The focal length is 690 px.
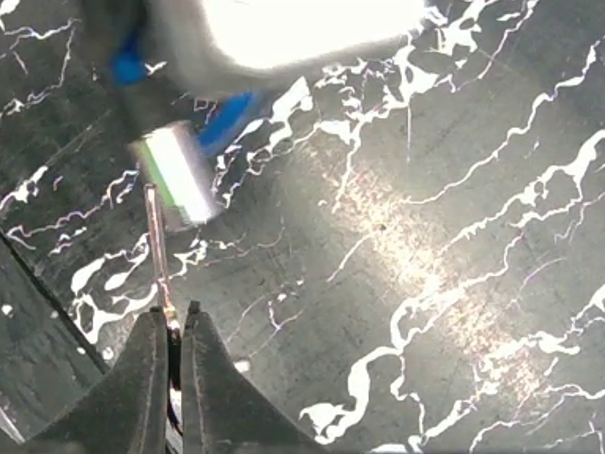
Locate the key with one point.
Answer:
[159,249]

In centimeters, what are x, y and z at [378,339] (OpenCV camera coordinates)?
(4.1, 6.3, 39.2)

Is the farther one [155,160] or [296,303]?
[296,303]

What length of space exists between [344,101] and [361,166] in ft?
0.13

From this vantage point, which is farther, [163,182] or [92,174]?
[92,174]

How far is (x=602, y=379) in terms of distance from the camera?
39.5 centimetres

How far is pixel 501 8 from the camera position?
1.340 feet

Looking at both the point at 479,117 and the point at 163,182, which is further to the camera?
the point at 479,117

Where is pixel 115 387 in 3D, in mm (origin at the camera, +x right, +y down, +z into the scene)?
(-27, 23, 97)

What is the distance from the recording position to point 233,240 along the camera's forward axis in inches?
15.47

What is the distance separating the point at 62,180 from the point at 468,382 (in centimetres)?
25.8

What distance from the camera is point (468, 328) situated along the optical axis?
39.4cm

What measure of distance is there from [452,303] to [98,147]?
0.725 ft

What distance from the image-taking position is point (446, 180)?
400mm

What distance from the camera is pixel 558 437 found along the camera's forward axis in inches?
15.43

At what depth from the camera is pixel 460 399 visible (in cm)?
39.1

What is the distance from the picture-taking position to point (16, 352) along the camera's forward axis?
0.38 meters

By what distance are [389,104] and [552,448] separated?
20.6 cm
